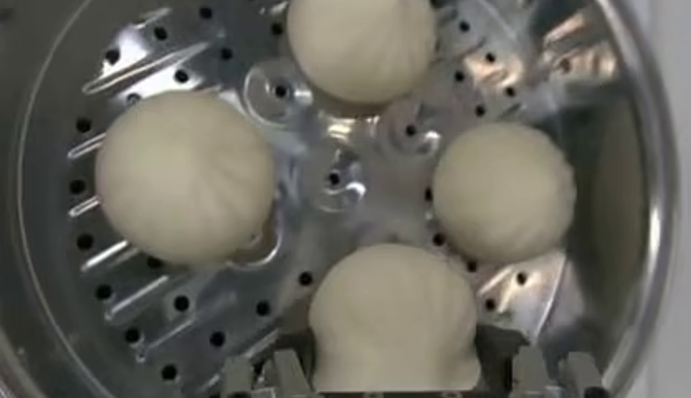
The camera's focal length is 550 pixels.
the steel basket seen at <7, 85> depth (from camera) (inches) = 8.9
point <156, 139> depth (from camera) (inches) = 8.4
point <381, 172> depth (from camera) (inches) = 11.2
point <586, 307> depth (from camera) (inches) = 10.5
